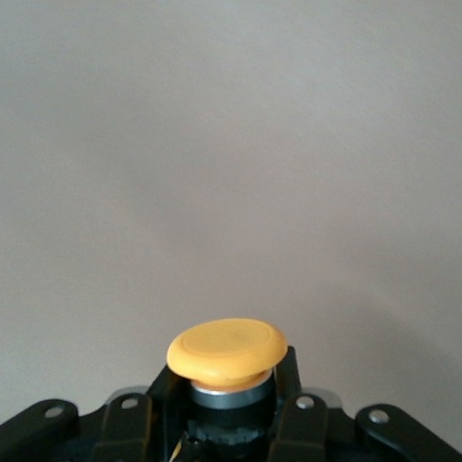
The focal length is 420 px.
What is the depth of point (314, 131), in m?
0.34
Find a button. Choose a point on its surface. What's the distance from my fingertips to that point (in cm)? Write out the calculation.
Where the fingertips would meet: pixel (232, 385), depth ≈ 16.4 cm
Button: pixel (223, 354), depth ≈ 12.4 cm
Ahead = object depth − fingertip depth = 12.4 − 16.4 = -4.0 cm
Right of the fingertips ≈ 0.0 cm
Down from the fingertips ≈ -2.4 cm
Total distance = √(ahead² + right² + down²) = √((-4.0)² + 0.0² + (-2.4)²) = 4.7 cm
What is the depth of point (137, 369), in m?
0.43
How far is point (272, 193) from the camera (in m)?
0.36
